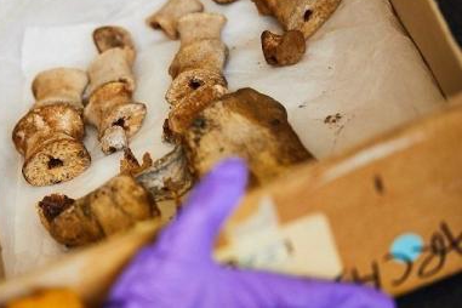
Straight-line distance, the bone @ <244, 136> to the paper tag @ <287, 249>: 12 centimetres.
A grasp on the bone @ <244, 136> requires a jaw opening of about 7 centimetres.
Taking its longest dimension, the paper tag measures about 6 centimetres.
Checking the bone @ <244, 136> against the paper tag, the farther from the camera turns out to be the bone.
